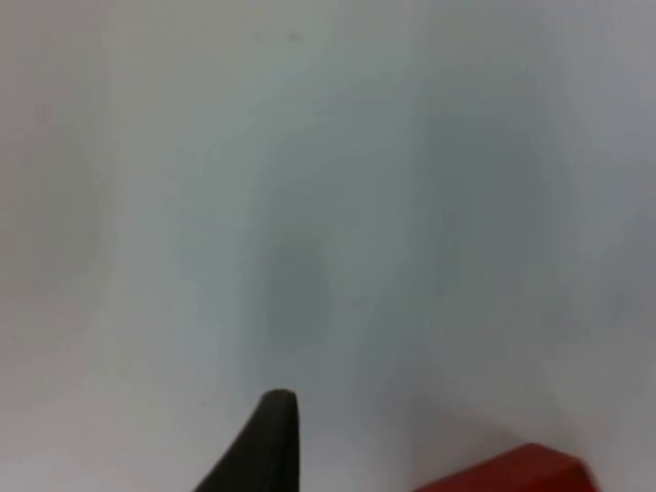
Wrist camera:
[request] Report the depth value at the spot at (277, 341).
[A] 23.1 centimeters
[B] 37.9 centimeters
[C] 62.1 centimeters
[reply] [A] 23.1 centimeters
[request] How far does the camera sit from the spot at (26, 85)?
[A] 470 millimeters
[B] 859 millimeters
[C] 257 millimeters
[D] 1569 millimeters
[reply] [C] 257 millimeters
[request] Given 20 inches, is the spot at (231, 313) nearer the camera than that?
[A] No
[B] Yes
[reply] [B] Yes
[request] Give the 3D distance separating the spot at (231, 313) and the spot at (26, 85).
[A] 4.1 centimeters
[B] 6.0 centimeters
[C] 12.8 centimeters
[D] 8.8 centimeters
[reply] [C] 12.8 centimeters
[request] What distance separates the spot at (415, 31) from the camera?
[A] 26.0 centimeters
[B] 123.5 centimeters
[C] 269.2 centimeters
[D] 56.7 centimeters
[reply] [A] 26.0 centimeters
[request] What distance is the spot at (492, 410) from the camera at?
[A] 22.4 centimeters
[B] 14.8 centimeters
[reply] [A] 22.4 centimeters
